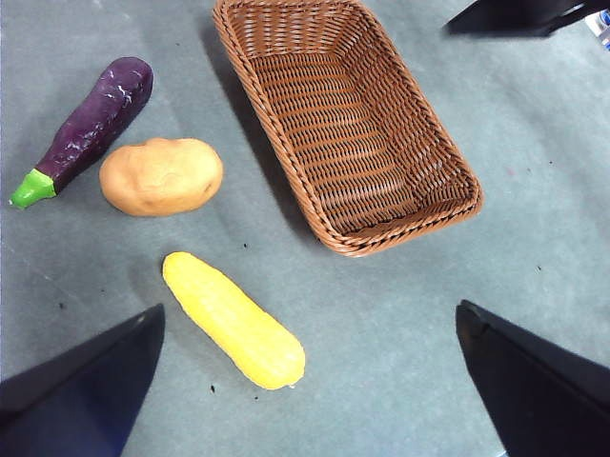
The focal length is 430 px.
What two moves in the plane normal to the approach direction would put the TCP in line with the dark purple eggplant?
Left by 18.1 cm, up by 2.6 cm.
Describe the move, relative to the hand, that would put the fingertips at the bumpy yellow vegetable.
Left by 5.7 cm, down by 10.0 cm, forward by 15.7 cm.
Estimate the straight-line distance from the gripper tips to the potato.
Approximately 23.8 cm.
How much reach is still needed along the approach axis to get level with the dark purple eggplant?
Approximately 24.2 cm.
